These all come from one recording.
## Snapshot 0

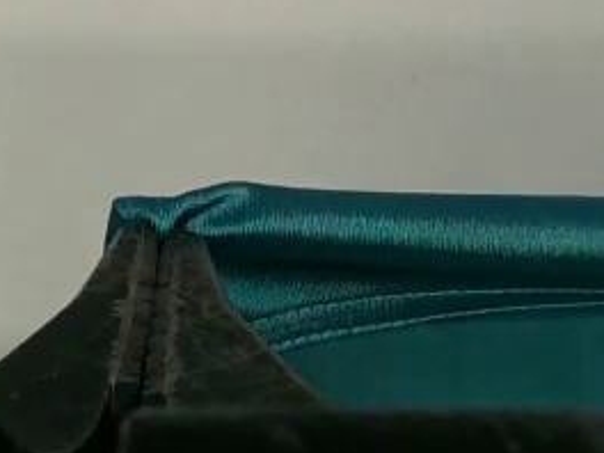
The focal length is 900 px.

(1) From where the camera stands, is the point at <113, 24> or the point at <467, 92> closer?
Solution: the point at <113, 24>
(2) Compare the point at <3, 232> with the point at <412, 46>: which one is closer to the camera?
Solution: the point at <3, 232>
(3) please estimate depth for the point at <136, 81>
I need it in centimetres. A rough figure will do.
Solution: 47 centimetres
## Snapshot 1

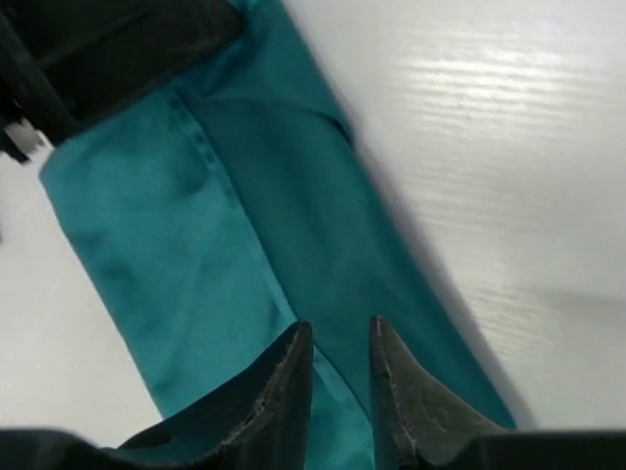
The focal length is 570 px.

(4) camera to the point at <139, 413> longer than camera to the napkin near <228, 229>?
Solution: yep
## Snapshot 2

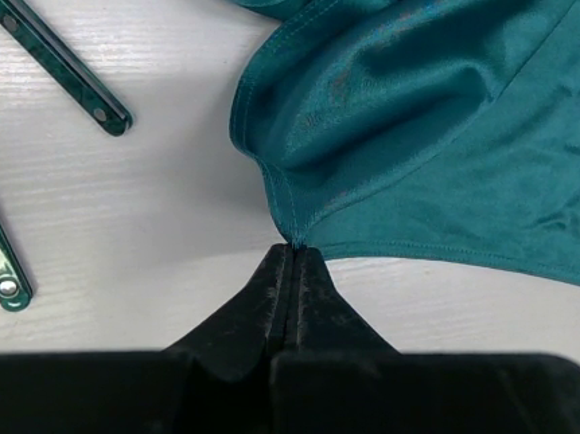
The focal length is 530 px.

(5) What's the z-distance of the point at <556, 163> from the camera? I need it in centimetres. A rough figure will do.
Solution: 27 centimetres
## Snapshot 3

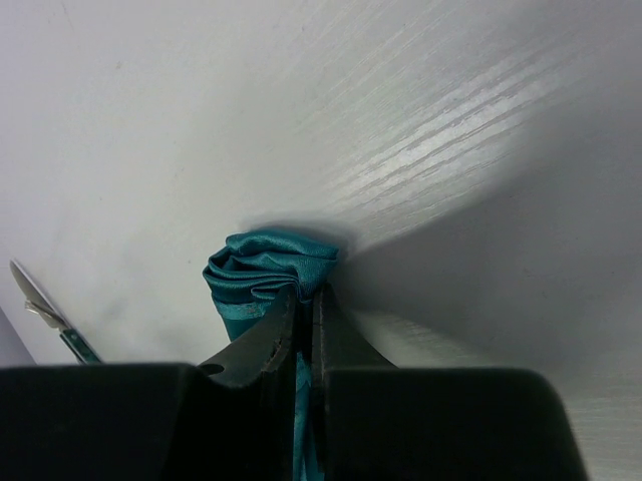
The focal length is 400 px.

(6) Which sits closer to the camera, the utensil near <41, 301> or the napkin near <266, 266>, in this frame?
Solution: the napkin
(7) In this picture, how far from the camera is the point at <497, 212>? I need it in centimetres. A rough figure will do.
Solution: 11 centimetres
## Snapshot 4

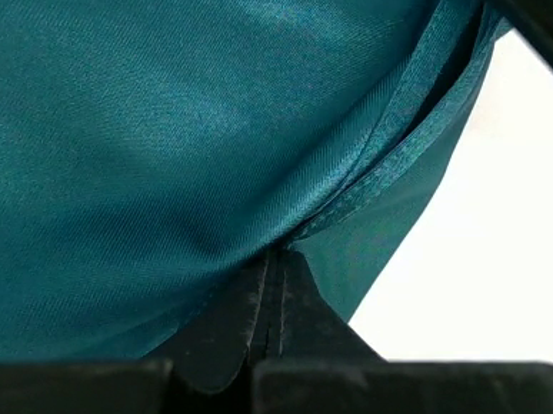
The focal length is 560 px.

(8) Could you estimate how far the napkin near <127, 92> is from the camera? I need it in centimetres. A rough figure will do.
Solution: 12 centimetres
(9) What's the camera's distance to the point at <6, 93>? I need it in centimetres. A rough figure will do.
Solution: 11 centimetres
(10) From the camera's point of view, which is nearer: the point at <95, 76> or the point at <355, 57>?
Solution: the point at <95, 76>
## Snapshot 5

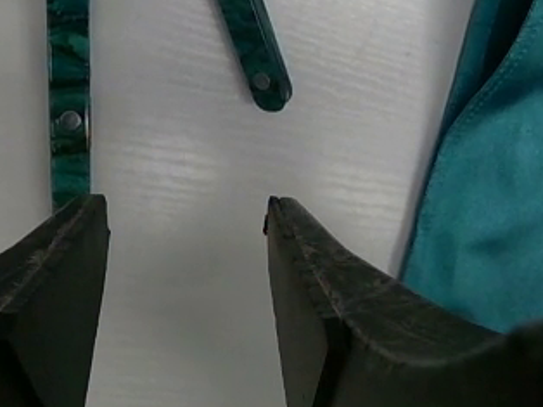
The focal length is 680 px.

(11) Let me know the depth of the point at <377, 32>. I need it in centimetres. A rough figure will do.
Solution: 23 centimetres
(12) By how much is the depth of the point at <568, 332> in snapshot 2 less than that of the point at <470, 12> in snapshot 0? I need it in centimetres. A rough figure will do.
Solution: 24 centimetres
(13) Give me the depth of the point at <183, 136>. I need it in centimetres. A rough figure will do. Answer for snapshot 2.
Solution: 23 centimetres
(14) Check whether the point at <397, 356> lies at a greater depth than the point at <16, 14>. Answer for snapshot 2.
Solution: nope
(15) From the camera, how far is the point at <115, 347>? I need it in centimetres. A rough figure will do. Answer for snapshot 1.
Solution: 32 centimetres
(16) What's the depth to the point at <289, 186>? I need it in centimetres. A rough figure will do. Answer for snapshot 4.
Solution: 14 centimetres
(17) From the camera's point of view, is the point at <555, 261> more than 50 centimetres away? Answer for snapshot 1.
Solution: nope
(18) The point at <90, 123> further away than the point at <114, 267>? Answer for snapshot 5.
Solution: nope
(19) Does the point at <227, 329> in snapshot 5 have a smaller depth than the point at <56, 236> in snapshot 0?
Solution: yep
